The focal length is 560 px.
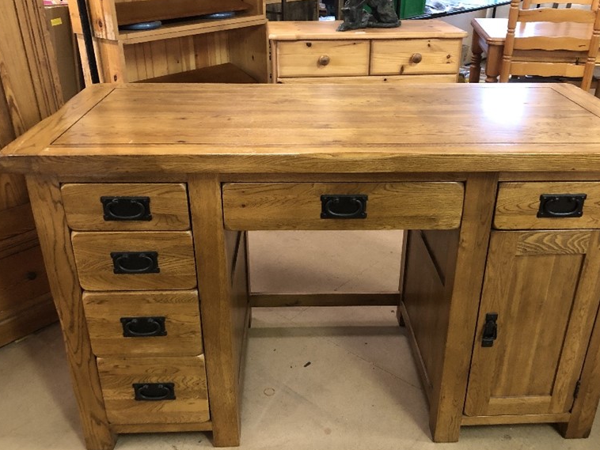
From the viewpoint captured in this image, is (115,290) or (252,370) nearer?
(115,290)

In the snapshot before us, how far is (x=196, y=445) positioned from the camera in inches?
64.3

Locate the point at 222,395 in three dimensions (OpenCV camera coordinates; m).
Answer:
(-0.21, 0.47, 1.55)

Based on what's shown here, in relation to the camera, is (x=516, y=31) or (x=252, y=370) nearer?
(x=252, y=370)

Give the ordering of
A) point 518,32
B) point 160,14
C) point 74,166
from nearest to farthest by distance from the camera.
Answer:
point 74,166, point 160,14, point 518,32

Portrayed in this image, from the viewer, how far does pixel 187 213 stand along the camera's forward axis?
1.33 metres

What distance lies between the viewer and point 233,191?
1309 mm

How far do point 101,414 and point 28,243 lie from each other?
0.75 m

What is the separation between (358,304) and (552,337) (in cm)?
79

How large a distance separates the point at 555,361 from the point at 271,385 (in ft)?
2.93

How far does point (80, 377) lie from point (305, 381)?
2.37 feet

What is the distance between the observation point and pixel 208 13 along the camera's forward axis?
2.61 meters

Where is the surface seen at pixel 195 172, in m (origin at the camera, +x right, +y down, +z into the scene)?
(-0.23, -0.12, 1.26)

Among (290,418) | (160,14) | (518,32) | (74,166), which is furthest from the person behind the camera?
(518,32)

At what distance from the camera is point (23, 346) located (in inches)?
80.6

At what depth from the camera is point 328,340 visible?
6.84 ft

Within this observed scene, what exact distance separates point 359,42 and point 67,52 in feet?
5.01

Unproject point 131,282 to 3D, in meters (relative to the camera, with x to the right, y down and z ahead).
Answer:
(-0.42, 0.14, 1.40)

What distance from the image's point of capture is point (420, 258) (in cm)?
187

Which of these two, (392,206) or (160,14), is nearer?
(392,206)

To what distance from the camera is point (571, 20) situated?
3.19m

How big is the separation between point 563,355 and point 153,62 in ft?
7.53

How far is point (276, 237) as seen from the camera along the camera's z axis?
281cm
